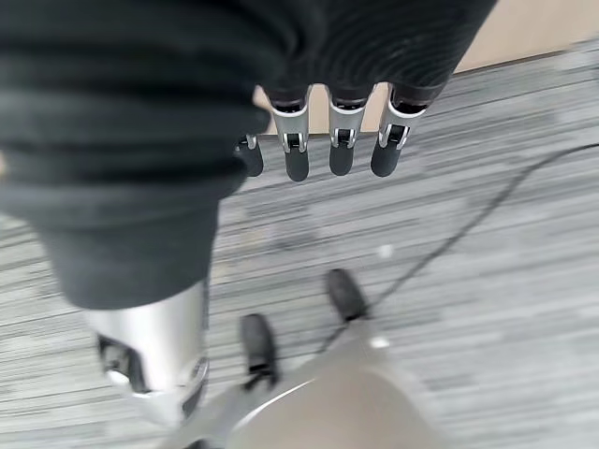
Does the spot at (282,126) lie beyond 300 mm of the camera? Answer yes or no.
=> no
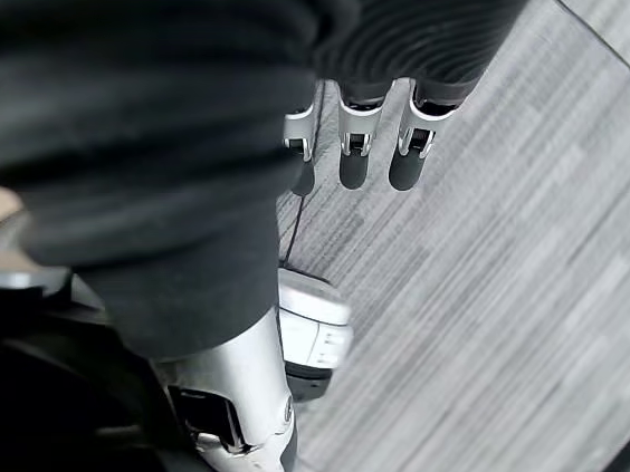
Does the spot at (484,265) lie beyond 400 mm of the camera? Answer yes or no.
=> yes
